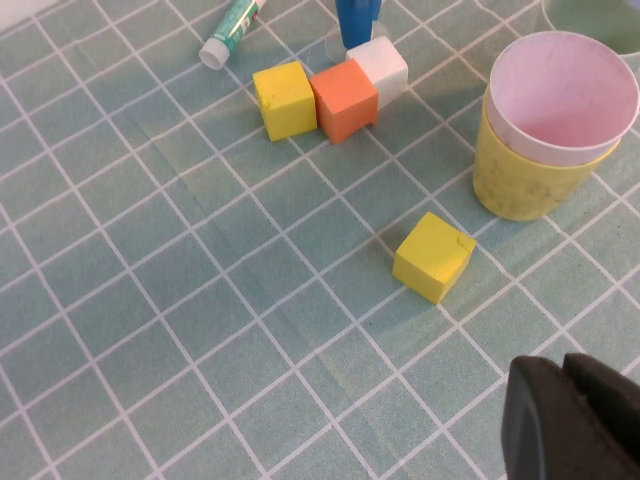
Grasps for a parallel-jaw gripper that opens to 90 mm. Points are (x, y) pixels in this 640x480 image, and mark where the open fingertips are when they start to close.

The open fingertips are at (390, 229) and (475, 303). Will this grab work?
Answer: Yes

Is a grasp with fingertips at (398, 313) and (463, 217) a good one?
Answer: No

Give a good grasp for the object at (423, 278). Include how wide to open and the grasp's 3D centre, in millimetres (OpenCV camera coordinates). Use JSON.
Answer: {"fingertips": [[393, 240], [470, 291]], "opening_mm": 58, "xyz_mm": [69, 12, 385]}

